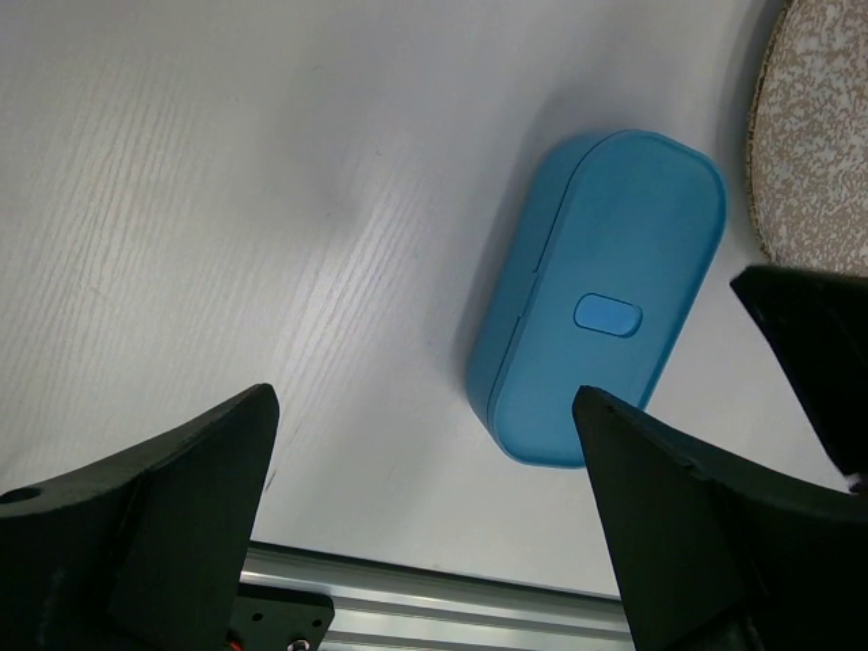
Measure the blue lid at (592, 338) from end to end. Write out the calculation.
Actual size ~ 18.4 cm
Edge pixels: (542, 464), (671, 142)
Size in the image = sqrt((671 - 542)**2 + (464 - 142)**2) = 347 px
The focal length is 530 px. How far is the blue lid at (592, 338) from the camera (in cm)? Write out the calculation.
Distance = focal length * actual size / size in the image = 530 * 18.4 / 347 = 28.1 cm
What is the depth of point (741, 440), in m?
0.43
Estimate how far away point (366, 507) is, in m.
0.34
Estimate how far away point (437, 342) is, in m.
0.31
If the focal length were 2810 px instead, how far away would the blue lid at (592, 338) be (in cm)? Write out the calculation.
Distance = focal length * actual size / size in the image = 2810 * 18.4 / 347 = 149.0 cm
